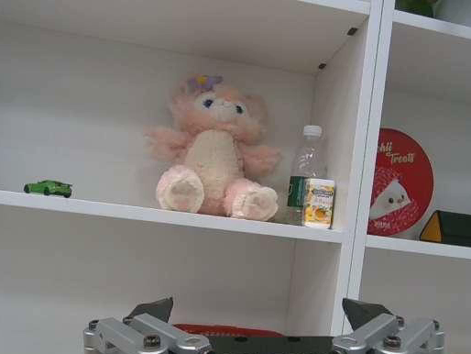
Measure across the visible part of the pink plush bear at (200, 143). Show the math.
Physical size: about 23.3 cm
Edge pixels: (149, 138), (279, 153)
Size in the image = sqrt((279 - 149)^2 + (153 - 138)^2) = 131 px
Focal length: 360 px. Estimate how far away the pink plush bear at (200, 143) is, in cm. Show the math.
Depth = focal length * physical size / size in the image = 360 * 23.3 / 131 = 64.0 cm
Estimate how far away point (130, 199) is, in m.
0.729
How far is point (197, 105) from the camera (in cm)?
65.0
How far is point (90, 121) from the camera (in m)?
0.712
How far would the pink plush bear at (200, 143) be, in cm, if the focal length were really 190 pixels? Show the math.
Depth = focal length * physical size / size in the image = 190 * 23.3 / 131 = 33.8 cm
